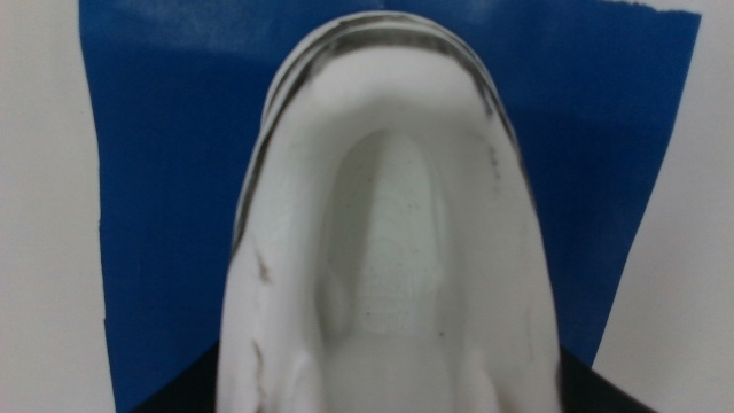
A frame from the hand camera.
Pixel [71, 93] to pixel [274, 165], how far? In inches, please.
2.2 inches
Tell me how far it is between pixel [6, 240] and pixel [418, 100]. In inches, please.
4.8 inches
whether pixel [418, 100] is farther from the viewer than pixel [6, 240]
no
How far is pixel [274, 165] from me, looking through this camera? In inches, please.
4.8 inches
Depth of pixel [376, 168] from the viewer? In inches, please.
4.8 inches
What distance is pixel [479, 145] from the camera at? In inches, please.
4.5 inches
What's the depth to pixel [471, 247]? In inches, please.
4.8 inches
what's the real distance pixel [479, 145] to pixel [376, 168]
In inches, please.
1.0 inches
